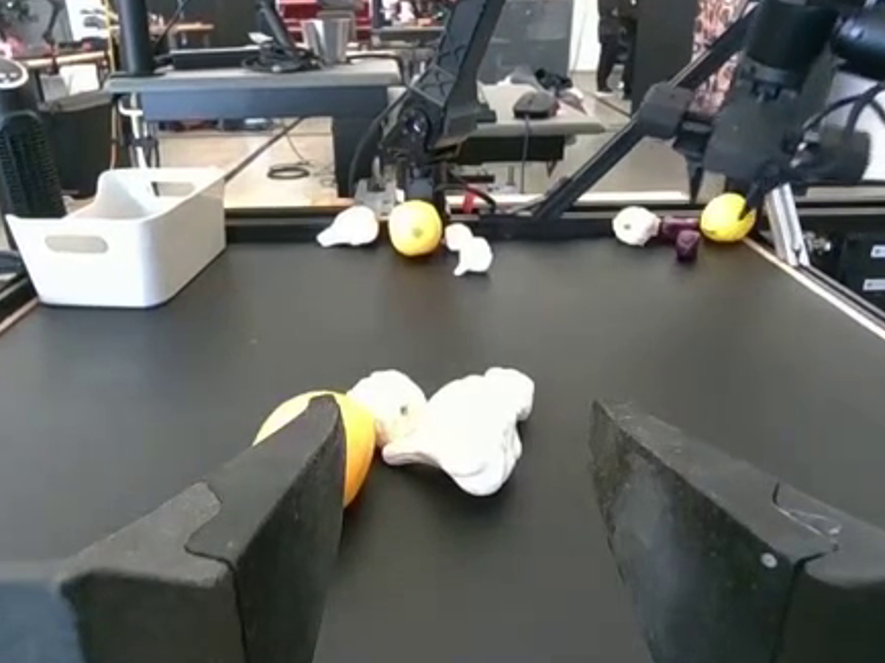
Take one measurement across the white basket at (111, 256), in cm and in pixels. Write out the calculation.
Actual size: about 20.0 cm
Edges: (15, 241), (223, 236)
Size in pixels = sqrt((223 - 15)^2 + (241 - 236)^2) = 208 px
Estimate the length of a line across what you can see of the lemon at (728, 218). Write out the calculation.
Actual size: about 5.5 cm
Edges: (700, 218), (755, 218)
Size in pixels = 755 - 700 = 55 px
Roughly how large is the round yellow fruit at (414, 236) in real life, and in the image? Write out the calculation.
Actual size: about 5.7 cm
Edges: (414, 200), (414, 256)
Size in pixels = 256 - 200 = 56 px
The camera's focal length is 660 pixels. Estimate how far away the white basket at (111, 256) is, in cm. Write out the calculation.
Depth = focal length * actual size / size in pixels = 660 * 20.0 / 208 = 63.5 cm
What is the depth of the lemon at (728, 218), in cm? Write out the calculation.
Depth = focal length * actual size / size in pixels = 660 * 5.5 / 55 = 66.0 cm
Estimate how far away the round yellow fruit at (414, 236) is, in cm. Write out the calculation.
Depth = focal length * actual size / size in pixels = 660 * 5.7 / 56 = 67.2 cm
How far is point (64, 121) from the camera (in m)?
2.718
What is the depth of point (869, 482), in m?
0.352
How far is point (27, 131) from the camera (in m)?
1.550
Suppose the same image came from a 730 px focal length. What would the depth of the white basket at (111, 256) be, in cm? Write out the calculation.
Depth = focal length * actual size / size in pixels = 730 * 20.0 / 208 = 70.2 cm
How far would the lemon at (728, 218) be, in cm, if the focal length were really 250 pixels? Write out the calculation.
Depth = focal length * actual size / size in pixels = 250 * 5.5 / 55 = 25.0 cm
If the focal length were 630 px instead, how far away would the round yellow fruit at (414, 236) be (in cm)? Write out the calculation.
Depth = focal length * actual size / size in pixels = 630 * 5.7 / 56 = 64.1 cm
